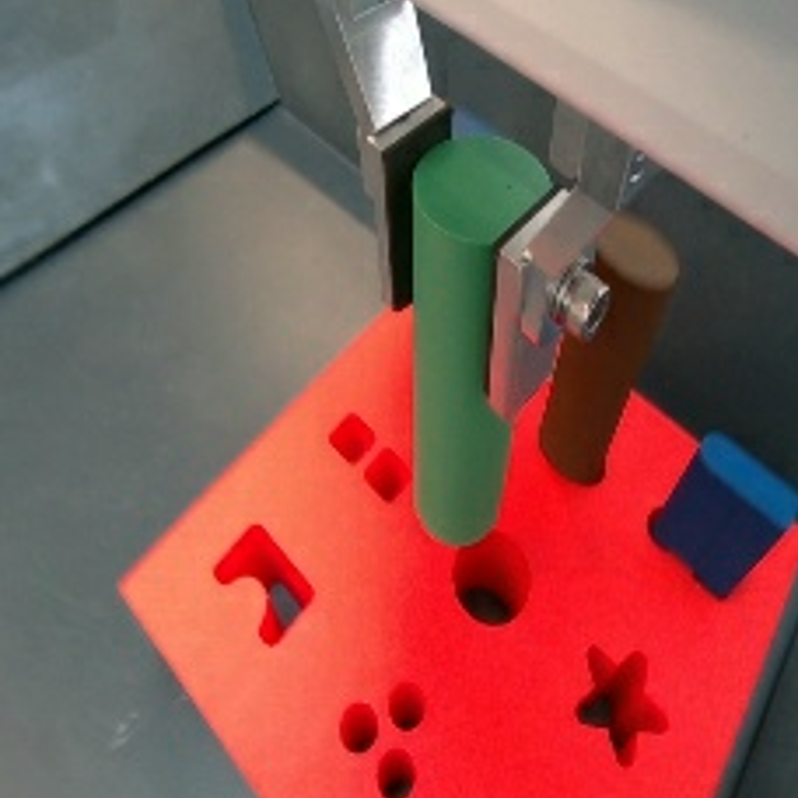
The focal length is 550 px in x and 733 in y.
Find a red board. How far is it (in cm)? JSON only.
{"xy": [558, 694], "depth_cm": 22.5}
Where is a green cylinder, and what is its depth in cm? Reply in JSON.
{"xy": [467, 194], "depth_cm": 13.1}
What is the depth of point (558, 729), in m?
0.219
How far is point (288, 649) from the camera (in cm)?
22.9
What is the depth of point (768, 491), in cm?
21.3
